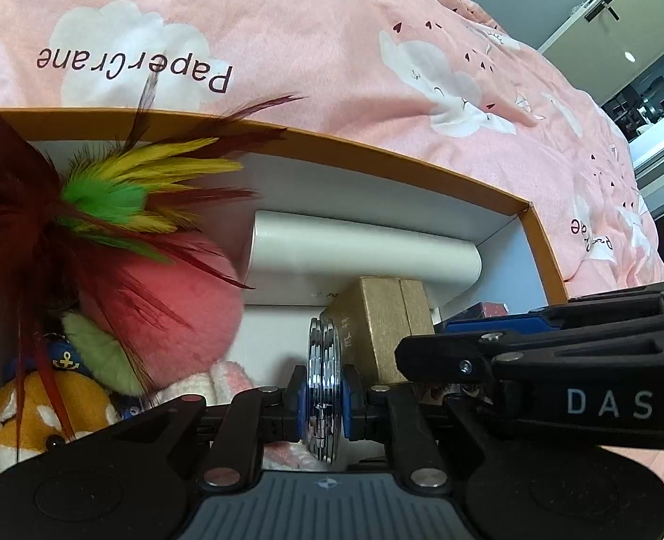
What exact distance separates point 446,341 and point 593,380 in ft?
0.191

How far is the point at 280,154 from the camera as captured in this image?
0.138 m

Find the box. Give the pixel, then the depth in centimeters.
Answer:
(372,149), 14.5 centimeters

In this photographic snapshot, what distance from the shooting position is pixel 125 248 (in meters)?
0.118

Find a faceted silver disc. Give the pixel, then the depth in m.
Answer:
(325,381), 0.127 m

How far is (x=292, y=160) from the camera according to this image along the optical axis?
0.468ft

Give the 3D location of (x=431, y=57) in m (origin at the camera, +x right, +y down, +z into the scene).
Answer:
(0.127, -0.272, 0.379)

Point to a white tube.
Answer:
(363, 249)

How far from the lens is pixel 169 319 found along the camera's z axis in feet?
0.420

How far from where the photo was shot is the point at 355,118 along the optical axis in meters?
0.283

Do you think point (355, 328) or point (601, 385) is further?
point (355, 328)

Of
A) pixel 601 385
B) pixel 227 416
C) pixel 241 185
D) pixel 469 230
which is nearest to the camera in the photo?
pixel 601 385

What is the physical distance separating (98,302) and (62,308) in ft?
0.080

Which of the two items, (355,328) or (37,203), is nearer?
(37,203)

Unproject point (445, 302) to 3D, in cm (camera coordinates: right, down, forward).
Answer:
(8.3, 2.3, 24.8)

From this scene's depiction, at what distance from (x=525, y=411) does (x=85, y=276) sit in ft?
0.479

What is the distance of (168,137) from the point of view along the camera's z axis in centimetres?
11.6

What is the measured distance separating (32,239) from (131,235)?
40 mm

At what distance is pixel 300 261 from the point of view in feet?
0.583

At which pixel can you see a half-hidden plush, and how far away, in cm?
(46, 414), 9.4 cm

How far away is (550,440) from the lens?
0.197 ft
